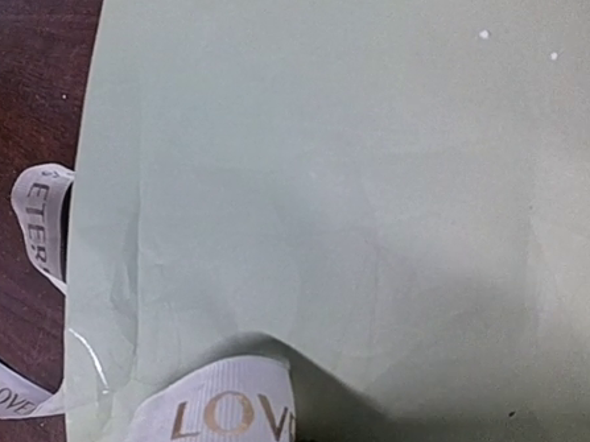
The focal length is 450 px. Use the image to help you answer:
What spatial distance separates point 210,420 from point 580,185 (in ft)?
0.31

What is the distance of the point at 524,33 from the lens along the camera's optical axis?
9.1cm

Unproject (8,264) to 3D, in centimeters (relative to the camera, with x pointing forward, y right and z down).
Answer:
(17.8, -13.3, 2.0)

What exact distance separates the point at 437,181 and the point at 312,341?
0.05 metres

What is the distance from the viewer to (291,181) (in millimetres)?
114

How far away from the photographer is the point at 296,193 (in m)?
0.11

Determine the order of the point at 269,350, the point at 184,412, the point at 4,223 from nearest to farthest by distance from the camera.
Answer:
1. the point at 184,412
2. the point at 269,350
3. the point at 4,223

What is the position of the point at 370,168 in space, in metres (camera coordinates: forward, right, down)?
(0.105, 0.018, -0.013)

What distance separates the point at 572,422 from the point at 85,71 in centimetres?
20.6

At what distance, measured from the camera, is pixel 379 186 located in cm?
10.4

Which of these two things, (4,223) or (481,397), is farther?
(4,223)

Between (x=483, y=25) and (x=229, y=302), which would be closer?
(x=483, y=25)

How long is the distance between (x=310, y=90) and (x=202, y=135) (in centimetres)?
3.5

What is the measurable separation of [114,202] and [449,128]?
0.349 ft

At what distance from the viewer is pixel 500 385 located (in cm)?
8.9

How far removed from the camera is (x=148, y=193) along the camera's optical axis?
134 mm

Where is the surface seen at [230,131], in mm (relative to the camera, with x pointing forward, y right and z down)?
(123, -18, -25)

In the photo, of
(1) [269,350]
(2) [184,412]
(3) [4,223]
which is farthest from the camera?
(3) [4,223]

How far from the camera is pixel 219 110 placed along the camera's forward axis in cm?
12.4

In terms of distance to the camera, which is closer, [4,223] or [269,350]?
[269,350]

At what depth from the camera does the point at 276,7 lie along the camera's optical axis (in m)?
0.12

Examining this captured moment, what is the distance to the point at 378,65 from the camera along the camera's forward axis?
10.5 cm
